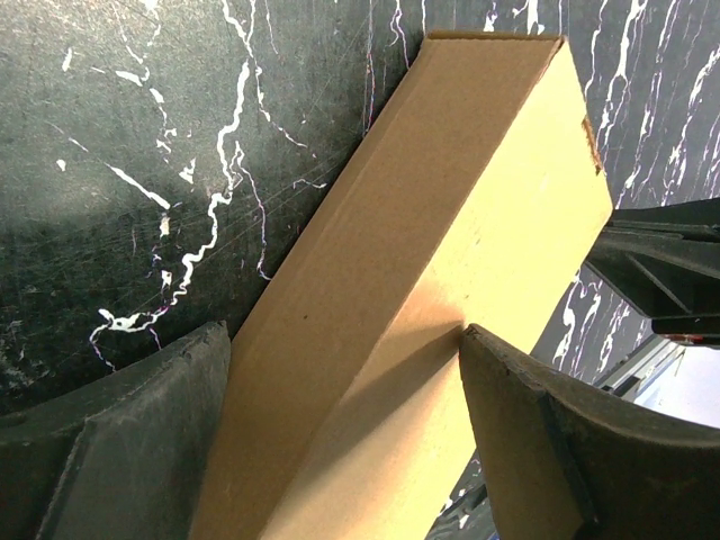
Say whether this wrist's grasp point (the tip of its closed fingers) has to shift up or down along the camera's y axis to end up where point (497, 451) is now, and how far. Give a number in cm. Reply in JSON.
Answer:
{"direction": "down", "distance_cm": 2.3}

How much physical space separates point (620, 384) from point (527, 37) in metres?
0.488

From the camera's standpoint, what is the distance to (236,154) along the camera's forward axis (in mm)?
134

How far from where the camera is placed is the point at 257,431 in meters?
0.126

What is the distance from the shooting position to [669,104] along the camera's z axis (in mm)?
348

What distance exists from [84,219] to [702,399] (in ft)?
2.719

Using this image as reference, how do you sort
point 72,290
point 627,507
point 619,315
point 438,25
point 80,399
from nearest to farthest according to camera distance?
1. point 627,507
2. point 80,399
3. point 72,290
4. point 438,25
5. point 619,315

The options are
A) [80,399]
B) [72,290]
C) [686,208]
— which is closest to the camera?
[80,399]

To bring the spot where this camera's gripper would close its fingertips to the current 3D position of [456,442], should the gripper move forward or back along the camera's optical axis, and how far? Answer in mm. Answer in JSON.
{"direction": "forward", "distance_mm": 20}

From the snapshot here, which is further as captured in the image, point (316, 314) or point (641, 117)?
point (641, 117)

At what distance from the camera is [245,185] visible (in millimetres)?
139

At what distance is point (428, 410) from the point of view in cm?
14.9

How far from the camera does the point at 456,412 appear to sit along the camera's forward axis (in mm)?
162

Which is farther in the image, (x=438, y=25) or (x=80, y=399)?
(x=438, y=25)

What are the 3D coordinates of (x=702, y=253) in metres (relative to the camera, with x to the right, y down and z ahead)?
(0.146, -0.007, 0.209)

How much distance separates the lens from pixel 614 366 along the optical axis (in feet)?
1.609

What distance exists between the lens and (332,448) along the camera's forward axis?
0.122 meters

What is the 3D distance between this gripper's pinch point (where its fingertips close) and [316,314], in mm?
17

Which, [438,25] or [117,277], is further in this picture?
[438,25]

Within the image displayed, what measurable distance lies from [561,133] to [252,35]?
95 millimetres

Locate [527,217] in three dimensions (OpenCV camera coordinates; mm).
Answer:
(51, -16, 150)

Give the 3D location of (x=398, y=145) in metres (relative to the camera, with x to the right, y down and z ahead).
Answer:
(0.012, -0.038, 0.150)

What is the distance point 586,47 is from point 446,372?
0.190m

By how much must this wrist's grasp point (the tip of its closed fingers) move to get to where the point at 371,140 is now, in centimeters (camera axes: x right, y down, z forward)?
(1.0, -6.1, 0.9)

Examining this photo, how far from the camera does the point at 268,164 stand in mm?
142

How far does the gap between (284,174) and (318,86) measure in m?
0.028

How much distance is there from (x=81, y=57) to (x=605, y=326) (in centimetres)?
43.1
